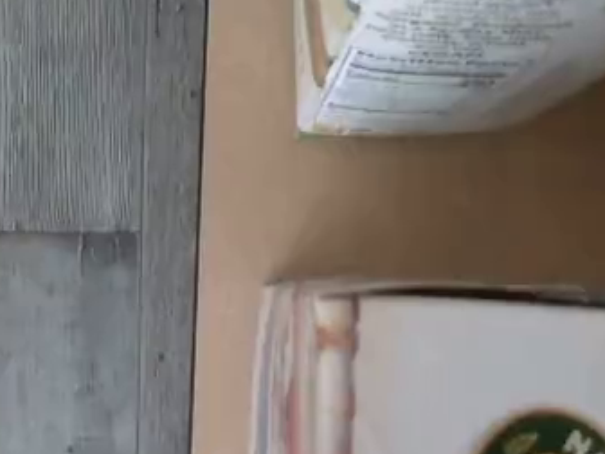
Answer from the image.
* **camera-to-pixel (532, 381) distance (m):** 0.126
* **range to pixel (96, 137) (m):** 0.408
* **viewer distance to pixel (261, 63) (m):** 0.333
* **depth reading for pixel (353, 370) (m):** 0.125
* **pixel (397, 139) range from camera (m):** 0.332
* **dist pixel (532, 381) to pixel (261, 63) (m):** 0.221
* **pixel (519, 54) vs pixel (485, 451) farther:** pixel (519, 54)
